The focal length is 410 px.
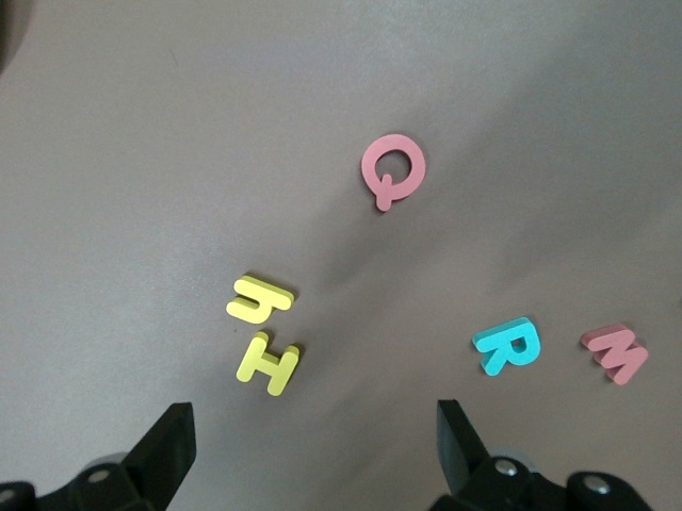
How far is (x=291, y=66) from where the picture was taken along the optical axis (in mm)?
206

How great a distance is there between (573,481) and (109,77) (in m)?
0.255

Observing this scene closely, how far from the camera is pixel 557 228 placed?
22.1cm

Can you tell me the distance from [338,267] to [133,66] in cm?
14.9

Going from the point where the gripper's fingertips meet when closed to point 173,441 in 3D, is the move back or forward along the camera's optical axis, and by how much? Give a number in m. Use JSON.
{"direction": "back", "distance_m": 0.034}

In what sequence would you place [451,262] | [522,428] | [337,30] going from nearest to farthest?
1. [337,30]
2. [451,262]
3. [522,428]

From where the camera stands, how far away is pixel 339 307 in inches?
9.38

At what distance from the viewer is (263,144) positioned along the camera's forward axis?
8.51 inches

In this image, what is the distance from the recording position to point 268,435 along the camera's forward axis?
263 mm

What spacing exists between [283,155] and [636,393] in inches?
9.82

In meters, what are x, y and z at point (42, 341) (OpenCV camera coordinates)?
(-0.186, 0.052, 0.252)

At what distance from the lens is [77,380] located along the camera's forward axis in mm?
258

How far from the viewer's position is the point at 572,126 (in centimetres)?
20.7

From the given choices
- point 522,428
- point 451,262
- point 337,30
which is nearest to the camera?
point 337,30

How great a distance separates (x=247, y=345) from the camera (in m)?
0.247

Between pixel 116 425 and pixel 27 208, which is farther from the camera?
pixel 116 425

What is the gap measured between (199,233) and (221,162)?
42 millimetres

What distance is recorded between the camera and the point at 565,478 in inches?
10.37

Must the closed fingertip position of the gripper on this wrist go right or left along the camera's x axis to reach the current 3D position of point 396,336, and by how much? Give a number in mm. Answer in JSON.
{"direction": "right", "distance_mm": 42}

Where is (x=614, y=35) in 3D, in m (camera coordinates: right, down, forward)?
(0.130, -0.106, 0.196)

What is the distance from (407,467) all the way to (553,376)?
109 mm

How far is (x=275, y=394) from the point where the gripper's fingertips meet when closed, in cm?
9.0

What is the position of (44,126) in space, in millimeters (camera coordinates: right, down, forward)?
(-160, -70, 218)

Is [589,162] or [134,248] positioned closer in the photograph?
[589,162]

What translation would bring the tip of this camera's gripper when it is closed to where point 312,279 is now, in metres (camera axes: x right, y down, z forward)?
(-0.006, -0.047, 0.071)

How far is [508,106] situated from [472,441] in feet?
0.535

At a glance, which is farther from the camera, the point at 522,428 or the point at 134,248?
the point at 522,428
